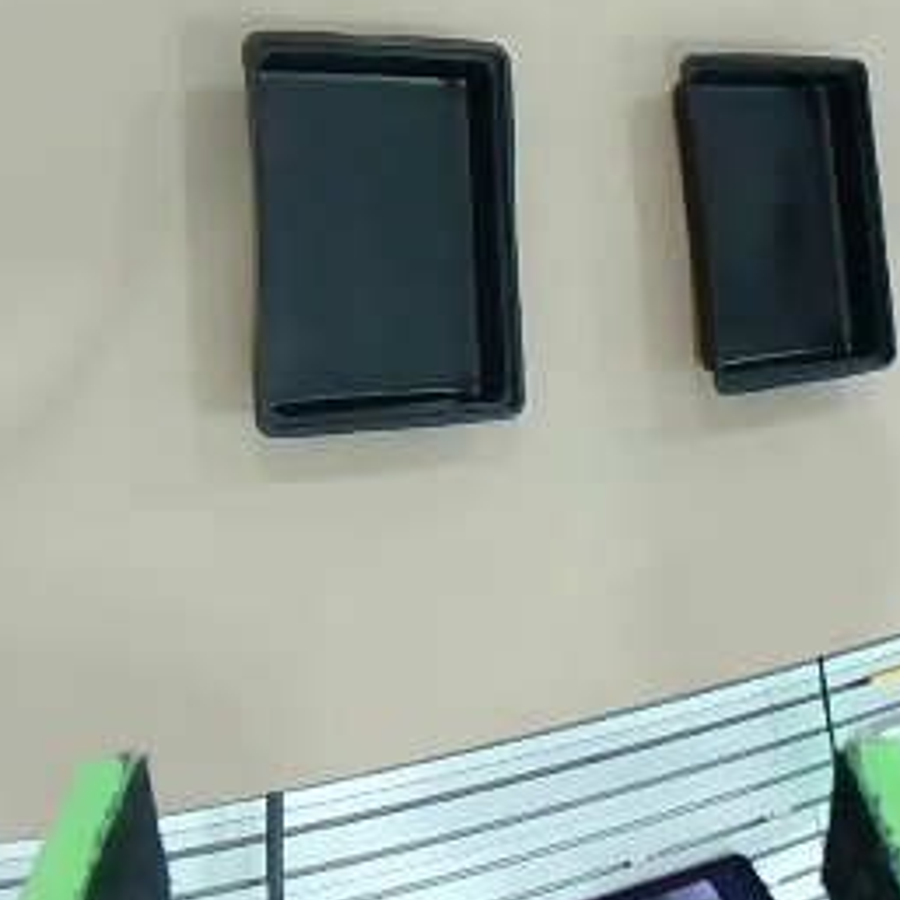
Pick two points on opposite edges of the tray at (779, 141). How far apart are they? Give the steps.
Physical size ≈ 19.2 cm
Opposite edges: (769, 57), (801, 384)
Size in pixels = sqrt((801 - 769)^2 + (384 - 57)^2) = 329 px
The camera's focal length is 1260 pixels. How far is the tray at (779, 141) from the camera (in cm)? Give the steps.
Distance from the camera = focal length * physical size / size in pixels = 1260 * 19.2 / 329 = 73.5 cm
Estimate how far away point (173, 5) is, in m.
0.58
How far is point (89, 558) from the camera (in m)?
0.57
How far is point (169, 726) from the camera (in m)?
0.59
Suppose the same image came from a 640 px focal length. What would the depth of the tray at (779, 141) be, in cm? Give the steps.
Distance from the camera = focal length * physical size / size in pixels = 640 * 19.2 / 329 = 37.3 cm
